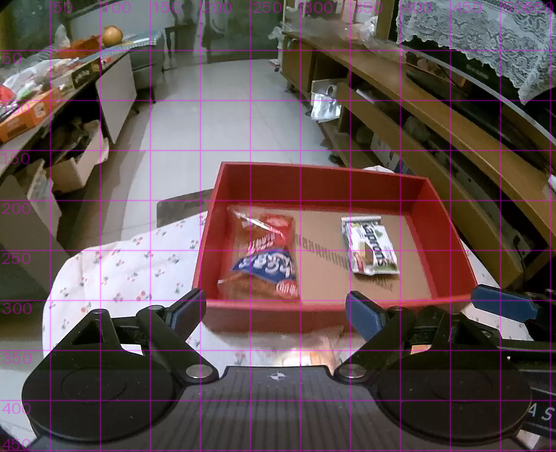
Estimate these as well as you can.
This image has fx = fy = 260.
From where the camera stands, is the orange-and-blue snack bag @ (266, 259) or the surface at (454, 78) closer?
the orange-and-blue snack bag @ (266, 259)
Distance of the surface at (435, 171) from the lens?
40.6 cm
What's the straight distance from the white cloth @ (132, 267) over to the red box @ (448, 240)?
38.1 cm
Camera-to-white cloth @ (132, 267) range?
27.4 cm
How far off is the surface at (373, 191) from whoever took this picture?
33.2 cm
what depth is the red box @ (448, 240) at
26.4 cm
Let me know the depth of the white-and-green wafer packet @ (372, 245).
29.7 cm
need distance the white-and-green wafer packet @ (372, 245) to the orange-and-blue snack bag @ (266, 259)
13.0 cm
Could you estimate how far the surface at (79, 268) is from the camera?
25.4 cm
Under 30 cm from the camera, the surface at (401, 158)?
no
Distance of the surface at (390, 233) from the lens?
33.5 cm
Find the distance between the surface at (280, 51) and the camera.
149.4 cm
